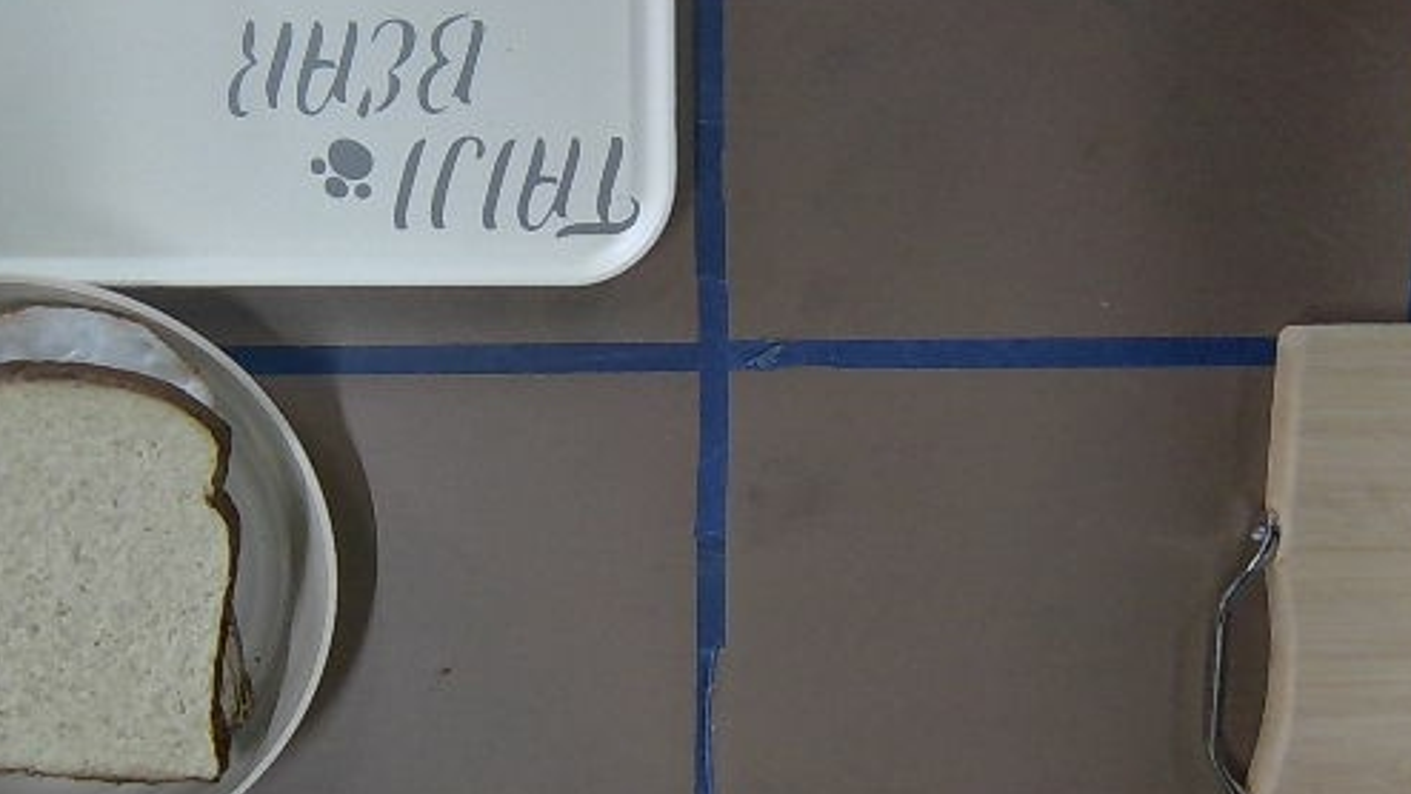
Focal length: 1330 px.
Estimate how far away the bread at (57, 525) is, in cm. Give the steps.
True size ≈ 13.5 cm
Edge pixels: (48, 772), (63, 364)
Size in the image = √((63 − 48)² + (772 − 364)²) = 408 px
Depth = focal length × true size ÷ size in the image = 1330 × 13.5 ÷ 408 = 44.0 cm
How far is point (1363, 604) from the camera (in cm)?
44.1
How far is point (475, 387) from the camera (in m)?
0.448
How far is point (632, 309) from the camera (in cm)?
44.3
